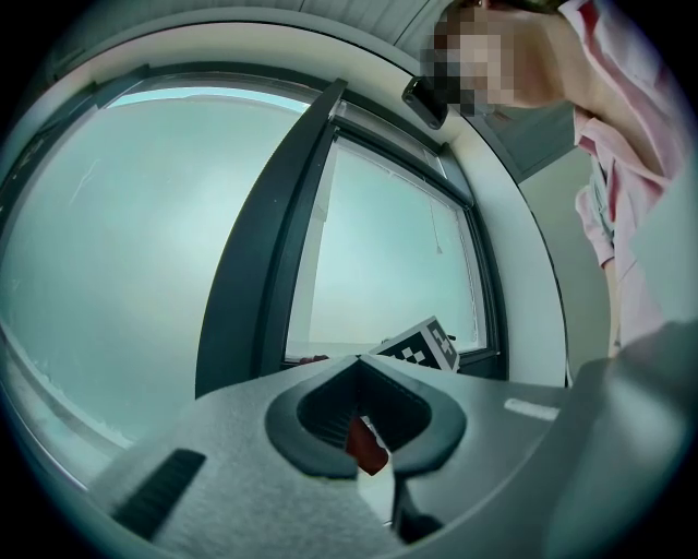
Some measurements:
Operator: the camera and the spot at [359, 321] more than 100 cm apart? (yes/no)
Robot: no
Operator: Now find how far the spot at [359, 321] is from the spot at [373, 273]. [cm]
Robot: 14.1 cm
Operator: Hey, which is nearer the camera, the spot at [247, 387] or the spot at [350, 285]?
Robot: the spot at [247, 387]
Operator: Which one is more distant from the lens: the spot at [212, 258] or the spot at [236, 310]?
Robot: the spot at [212, 258]
